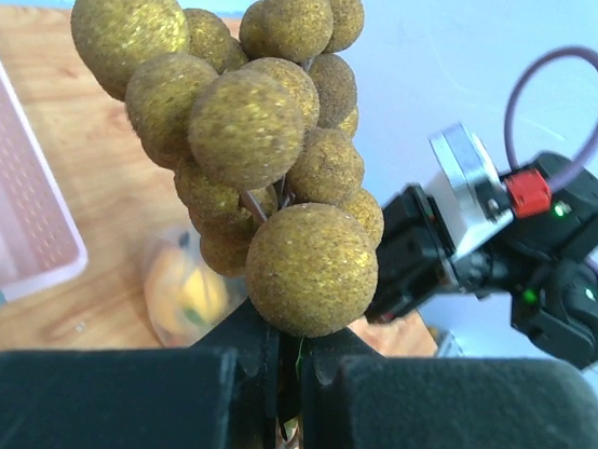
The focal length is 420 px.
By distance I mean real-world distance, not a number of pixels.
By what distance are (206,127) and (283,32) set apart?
4.9 centimetres

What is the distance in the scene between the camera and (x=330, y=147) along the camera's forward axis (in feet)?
0.359

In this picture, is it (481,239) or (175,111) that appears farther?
(481,239)

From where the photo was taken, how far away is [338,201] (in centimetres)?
11.3

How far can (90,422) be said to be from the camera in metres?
0.030

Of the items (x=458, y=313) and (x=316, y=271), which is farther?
(x=458, y=313)

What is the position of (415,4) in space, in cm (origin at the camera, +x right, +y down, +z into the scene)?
(19.0, -36.0, 69.1)

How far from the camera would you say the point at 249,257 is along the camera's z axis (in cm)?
8.9

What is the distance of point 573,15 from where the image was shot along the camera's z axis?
1.928ft

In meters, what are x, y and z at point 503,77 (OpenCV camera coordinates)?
(0.319, -0.230, 0.660)

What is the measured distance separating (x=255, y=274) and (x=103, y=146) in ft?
1.492

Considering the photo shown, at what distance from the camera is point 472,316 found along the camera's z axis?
2.704 feet

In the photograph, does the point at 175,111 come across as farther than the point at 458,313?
No

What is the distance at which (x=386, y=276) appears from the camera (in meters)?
0.309

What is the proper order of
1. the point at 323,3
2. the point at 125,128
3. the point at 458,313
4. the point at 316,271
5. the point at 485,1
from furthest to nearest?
the point at 458,313 → the point at 485,1 → the point at 125,128 → the point at 323,3 → the point at 316,271

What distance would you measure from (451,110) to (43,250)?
63.6 cm

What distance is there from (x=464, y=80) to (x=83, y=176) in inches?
23.11

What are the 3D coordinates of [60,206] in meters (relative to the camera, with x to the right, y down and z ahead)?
(-0.191, -0.014, 0.332)

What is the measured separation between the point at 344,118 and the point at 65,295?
35.3 centimetres

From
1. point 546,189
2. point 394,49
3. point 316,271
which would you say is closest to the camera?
point 316,271

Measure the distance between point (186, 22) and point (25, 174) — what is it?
12.70 inches

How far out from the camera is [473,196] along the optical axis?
0.827ft

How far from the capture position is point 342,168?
0.361 feet
